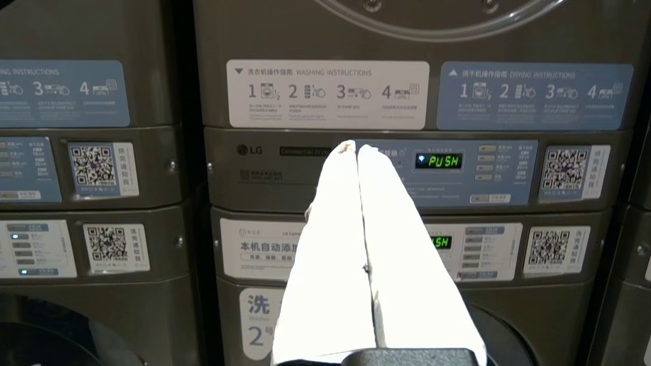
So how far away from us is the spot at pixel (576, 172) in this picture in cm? 59.9 cm.
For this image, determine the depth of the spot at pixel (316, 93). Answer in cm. 54.9 cm.
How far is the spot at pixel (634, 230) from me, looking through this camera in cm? 64.8 cm.
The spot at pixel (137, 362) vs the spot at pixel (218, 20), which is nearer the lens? The spot at pixel (218, 20).
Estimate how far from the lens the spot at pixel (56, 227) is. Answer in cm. 60.9 cm.
